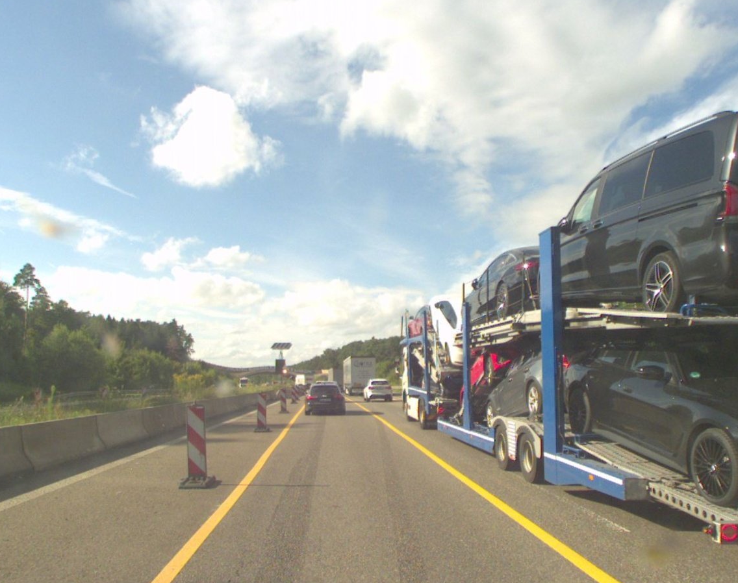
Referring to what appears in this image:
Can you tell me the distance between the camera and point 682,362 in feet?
21.1

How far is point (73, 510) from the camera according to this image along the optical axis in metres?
7.17

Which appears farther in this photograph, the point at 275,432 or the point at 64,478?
the point at 275,432

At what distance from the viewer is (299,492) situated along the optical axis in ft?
27.2

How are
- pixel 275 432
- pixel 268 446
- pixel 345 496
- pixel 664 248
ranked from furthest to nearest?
pixel 275 432 > pixel 268 446 > pixel 345 496 > pixel 664 248

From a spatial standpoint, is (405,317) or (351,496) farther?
(405,317)

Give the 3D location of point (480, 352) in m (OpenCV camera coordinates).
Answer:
(2.40, 1.36, 13.86)

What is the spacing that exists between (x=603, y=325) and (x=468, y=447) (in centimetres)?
734

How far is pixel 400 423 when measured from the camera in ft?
70.6

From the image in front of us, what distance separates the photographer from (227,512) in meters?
6.98

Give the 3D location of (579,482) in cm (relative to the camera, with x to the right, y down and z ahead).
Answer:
(247, 225, 739)

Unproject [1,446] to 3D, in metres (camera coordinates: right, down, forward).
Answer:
(-6.10, 2.54, 9.82)

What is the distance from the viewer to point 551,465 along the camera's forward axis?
8.58 meters

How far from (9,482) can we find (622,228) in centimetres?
967

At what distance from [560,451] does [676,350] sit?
1995 mm

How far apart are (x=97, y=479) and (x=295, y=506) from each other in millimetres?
3970

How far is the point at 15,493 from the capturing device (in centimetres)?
806

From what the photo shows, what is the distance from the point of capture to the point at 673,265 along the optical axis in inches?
247

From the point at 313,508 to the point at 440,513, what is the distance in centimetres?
151

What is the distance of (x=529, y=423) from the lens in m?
9.36

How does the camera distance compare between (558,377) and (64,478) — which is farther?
(64,478)

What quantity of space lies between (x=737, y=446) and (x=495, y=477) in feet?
16.1

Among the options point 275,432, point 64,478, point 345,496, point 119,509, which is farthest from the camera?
point 275,432
